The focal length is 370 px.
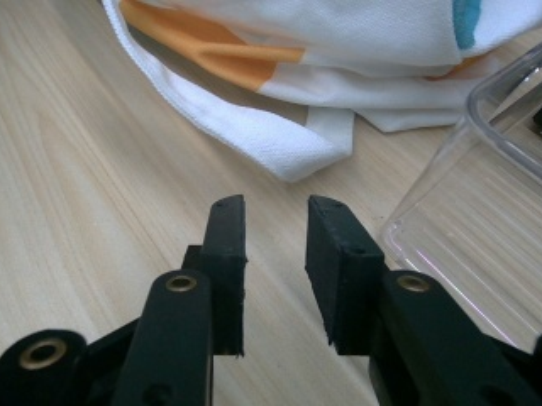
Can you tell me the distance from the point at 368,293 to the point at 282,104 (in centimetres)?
12.8

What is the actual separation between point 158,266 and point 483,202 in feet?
0.468

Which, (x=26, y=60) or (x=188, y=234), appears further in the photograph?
(x=26, y=60)

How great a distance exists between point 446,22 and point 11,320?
0.616 feet

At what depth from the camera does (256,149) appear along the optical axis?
0.137 meters

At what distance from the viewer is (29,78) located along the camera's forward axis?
0.195 meters

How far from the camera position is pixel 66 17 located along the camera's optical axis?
8.66 inches

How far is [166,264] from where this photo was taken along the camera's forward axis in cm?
14.7

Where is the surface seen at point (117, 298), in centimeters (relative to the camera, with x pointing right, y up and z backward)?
(-6.0, -3.7, -14.0)

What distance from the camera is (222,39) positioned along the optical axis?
156 millimetres

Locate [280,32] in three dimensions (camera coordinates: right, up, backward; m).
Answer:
(0.004, 0.068, -0.146)

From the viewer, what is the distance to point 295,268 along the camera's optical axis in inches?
5.88

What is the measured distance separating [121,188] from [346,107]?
108mm

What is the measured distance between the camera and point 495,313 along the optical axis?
144mm

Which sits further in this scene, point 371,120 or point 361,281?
point 371,120

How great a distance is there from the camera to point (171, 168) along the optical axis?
17.0 centimetres

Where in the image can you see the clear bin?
(480, 229)

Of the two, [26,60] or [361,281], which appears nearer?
[361,281]
